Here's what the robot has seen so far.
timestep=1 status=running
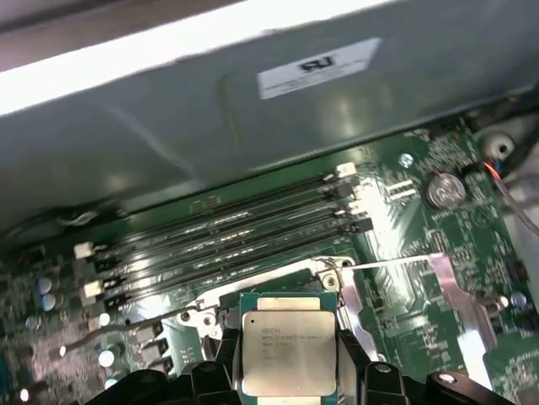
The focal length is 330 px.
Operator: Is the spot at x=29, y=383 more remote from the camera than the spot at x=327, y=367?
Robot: yes
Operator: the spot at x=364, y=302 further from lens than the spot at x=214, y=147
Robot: yes
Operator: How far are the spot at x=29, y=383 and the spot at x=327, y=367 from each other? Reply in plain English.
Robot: From the spot at x=29, y=383 to the spot at x=327, y=367 it is 163 millimeters.
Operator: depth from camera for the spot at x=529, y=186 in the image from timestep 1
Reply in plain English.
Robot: The distance from the camera to the spot at x=529, y=186 in the image from timestep 1 is 210 millimeters.
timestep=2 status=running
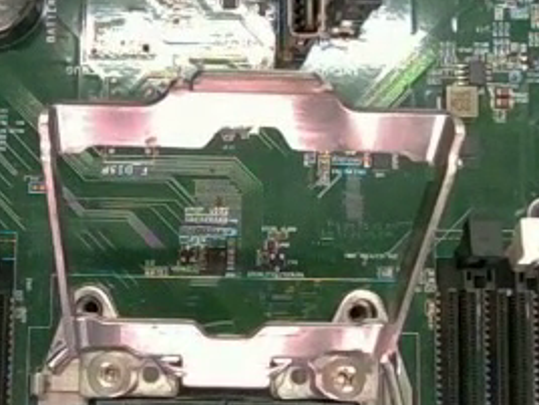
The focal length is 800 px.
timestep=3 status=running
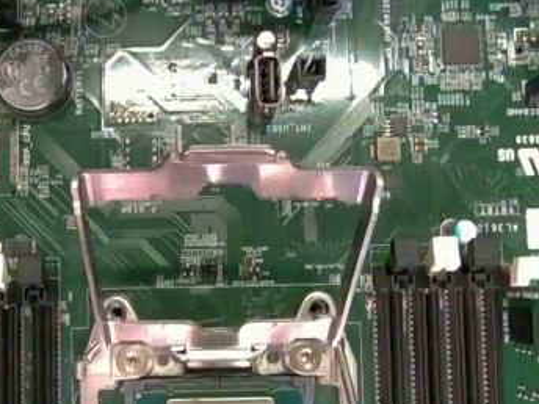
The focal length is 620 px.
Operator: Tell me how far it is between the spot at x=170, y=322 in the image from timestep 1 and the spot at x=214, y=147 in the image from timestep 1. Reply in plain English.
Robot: A string stretched from the spot at x=170, y=322 in the image from timestep 1 to the spot at x=214, y=147 in the image from timestep 1 would measure 110 millimeters.
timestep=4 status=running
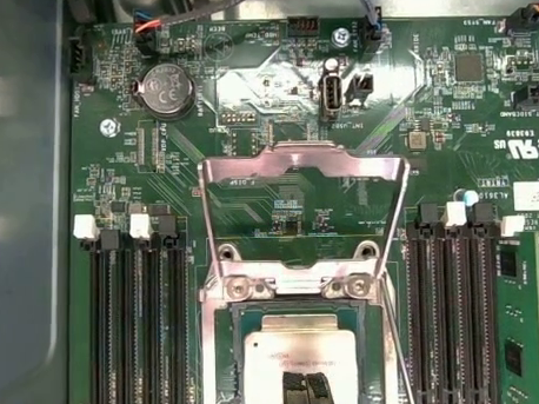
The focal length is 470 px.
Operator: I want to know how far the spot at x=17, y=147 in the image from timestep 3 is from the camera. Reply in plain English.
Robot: The image puts the spot at x=17, y=147 in the image from timestep 3 at a depth of 169 millimeters.
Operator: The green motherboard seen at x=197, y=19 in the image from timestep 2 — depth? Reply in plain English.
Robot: The distance between the lens and the green motherboard seen at x=197, y=19 in the image from timestep 2 is 170 millimeters.
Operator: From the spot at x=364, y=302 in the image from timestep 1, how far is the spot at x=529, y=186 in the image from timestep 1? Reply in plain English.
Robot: A string stretched from the spot at x=364, y=302 in the image from timestep 1 to the spot at x=529, y=186 in the image from timestep 1 would measure 134 millimeters.
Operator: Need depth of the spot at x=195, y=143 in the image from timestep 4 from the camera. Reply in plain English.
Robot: The spot at x=195, y=143 in the image from timestep 4 sits 188 millimeters from the camera.
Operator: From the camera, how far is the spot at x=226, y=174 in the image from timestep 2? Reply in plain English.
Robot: The spot at x=226, y=174 in the image from timestep 2 is at a depth of 167 millimeters.
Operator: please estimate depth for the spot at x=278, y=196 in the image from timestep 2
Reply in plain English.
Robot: The depth at the spot at x=278, y=196 in the image from timestep 2 is 168 millimeters.
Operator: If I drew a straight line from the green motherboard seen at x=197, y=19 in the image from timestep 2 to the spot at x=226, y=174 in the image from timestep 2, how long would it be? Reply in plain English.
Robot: The vector from the green motherboard seen at x=197, y=19 in the image from timestep 2 to the spot at x=226, y=174 in the image from timestep 2 has a length of 34 millimeters.
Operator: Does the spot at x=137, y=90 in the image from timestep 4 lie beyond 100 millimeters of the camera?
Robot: yes
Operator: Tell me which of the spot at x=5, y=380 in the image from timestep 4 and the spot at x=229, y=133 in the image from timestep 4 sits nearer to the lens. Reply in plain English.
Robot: Measured from the camera, the closer of the spot at x=5, y=380 in the image from timestep 4 and the spot at x=229, y=133 in the image from timestep 4 is the spot at x=5, y=380 in the image from timestep 4.
